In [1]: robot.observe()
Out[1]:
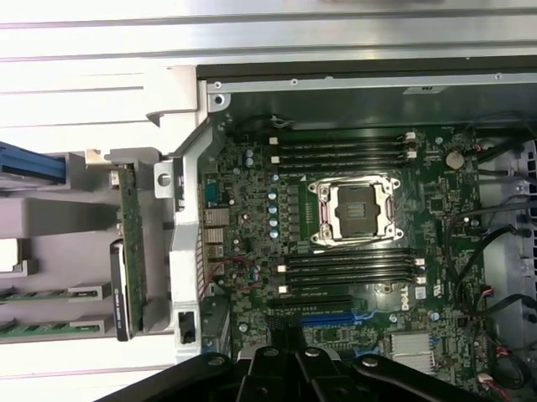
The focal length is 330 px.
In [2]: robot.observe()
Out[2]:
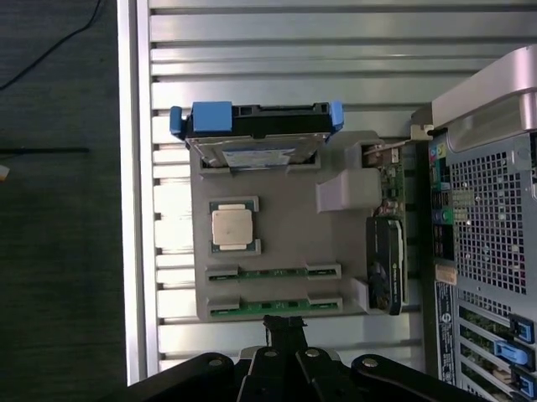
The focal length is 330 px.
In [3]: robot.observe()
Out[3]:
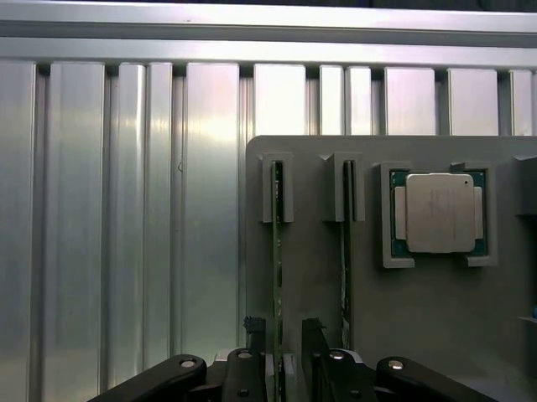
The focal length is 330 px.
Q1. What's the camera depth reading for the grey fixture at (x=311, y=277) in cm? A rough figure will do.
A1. 19 cm

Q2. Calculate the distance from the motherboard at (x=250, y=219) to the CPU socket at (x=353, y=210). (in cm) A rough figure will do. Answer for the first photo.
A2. 11 cm

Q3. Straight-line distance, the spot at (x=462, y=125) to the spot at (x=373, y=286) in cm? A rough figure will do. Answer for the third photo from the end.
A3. 21 cm

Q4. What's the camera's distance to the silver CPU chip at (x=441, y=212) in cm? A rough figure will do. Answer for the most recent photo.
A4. 18 cm

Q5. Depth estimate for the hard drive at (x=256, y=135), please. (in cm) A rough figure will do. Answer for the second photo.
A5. 23 cm

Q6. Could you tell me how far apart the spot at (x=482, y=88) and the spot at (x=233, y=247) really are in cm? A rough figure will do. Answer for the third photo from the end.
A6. 26 cm

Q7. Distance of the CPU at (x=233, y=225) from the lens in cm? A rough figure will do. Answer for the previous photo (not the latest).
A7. 36 cm

